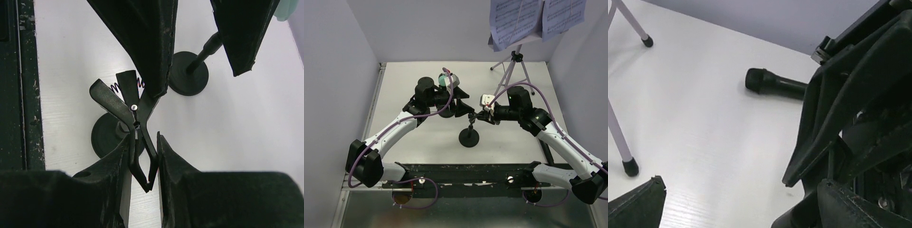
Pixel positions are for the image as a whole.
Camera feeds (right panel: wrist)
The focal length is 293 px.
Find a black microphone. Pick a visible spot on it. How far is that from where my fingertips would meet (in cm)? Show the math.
Where the fingertips would meet: at (741, 187), depth ≈ 14.9 cm
Black microphone: at (775, 83), depth ≈ 57.0 cm
Forward = object depth − fingertip depth = 57.0 − 14.9 = 42.1 cm
Right of the fingertips ≈ 4.7 cm
Down from the fingertips ≈ -15.0 cm
Straight-line distance = √(forward² + right² + down²) = √(42.1² + 4.7² + (-15.0)²) = 44.9 cm
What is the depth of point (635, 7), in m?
0.665
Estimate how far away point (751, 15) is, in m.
0.695
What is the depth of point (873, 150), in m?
0.168
